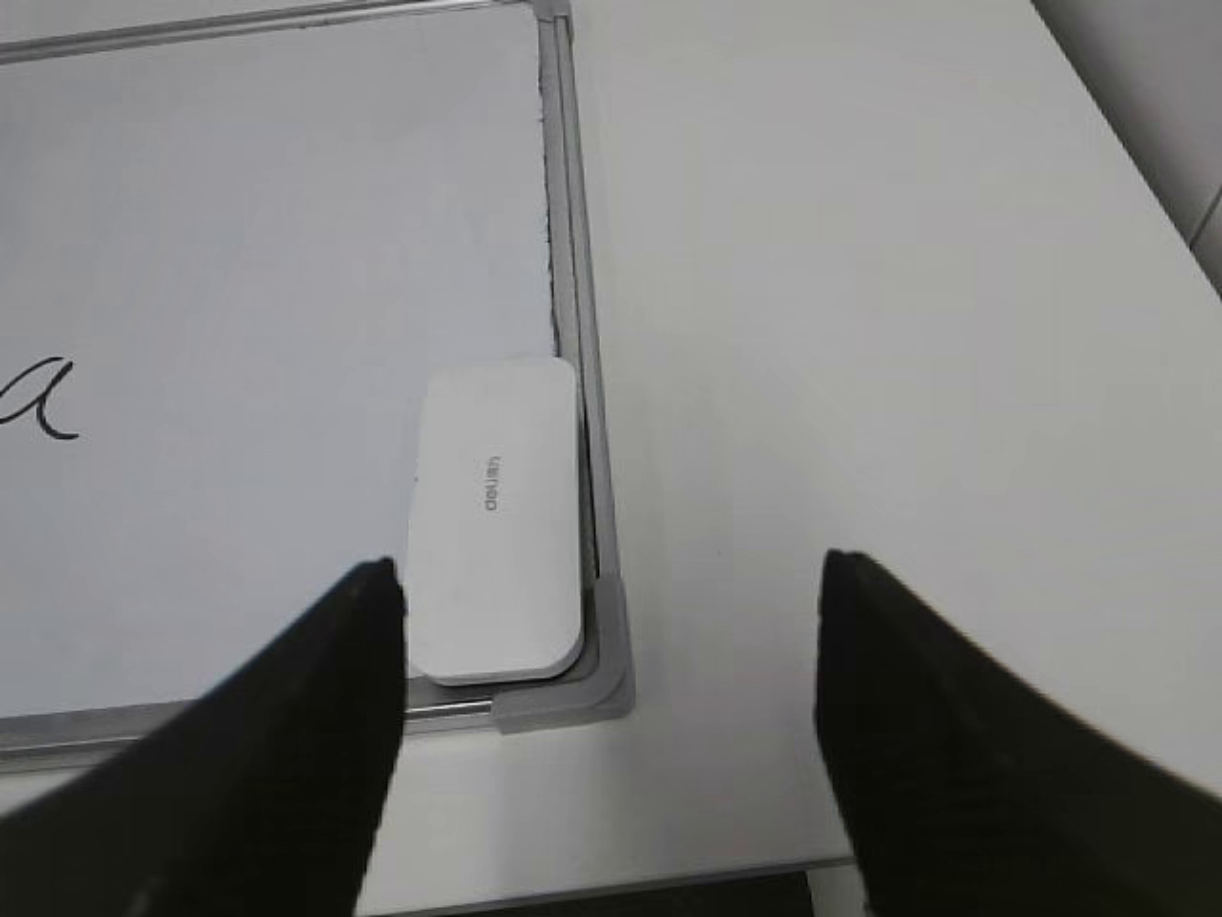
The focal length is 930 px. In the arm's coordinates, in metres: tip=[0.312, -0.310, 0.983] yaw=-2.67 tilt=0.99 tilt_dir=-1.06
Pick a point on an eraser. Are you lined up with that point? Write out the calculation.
Eraser: pixel (499, 518)
Spot straight below the gripper: (635, 858)
Gap right in the picture: about -0.044 m
Gap up in the picture: about 0.105 m
Picture right, in the arm's axes = (cos(yaw), sin(yaw)) = (cos(-2.67), sin(-2.67)) = (-0.891, -0.454)
Picture up, in the arm's axes = (-sin(yaw), cos(yaw)) = (0.454, -0.891)
Move = gap right * picture right + gap up * picture up = -0.044 * (-0.891, -0.454) + 0.105 * (0.454, -0.891) = (0.087, -0.074) m
Target = tip + move = (0.312, -0.310) + (0.087, -0.074) = (0.399, -0.384) m
Length of the move = sqrt(0.087^2 + (-0.074)^2) = 0.114 m
Lined up (within 0.02 m)? 0.114 >= 0.02, so no
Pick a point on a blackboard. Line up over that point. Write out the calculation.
Blackboard: pixel (289, 247)
Spot straight below the gripper: (635, 858)
Gap right in the picture: about -0.163 m
Gap up in the picture: about 0.282 m
Picture right, in the arm's axes = (cos(yaw), sin(yaw)) = (cos(-2.67), sin(-2.67)) = (-0.891, -0.454)
Picture up, in the arm's axes = (-sin(yaw), cos(yaw)) = (0.454, -0.891)
Move = gap right * picture right + gap up * picture up = -0.163 * (-0.891, -0.454) + 0.282 * (0.454, -0.891) = (0.273, -0.177) m
Target = tip + move = (0.312, -0.310) + (0.273, -0.177) = (0.585, -0.487) m
Length of the move = sqrt(0.273^2 + (-0.177)^2) = 0.325 m
Lined up before the move (within 0.02 m)? 0.325 >= 0.02, so no
